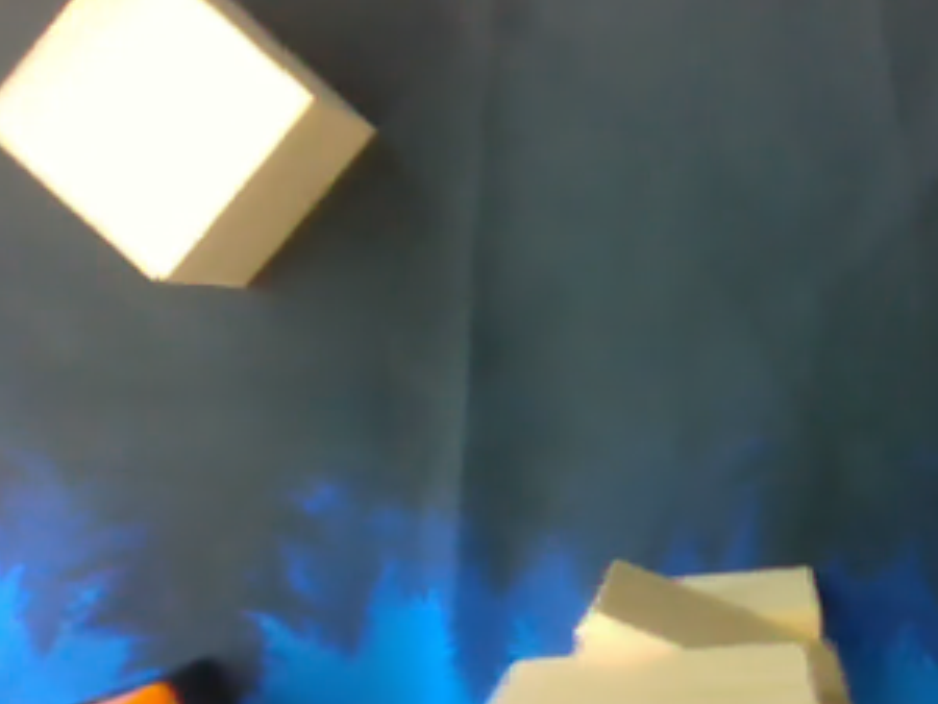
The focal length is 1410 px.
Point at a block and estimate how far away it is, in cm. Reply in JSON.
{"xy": [157, 114], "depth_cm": 34.9}
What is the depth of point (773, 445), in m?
0.404
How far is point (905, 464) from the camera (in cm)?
40.2
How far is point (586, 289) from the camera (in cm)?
40.4
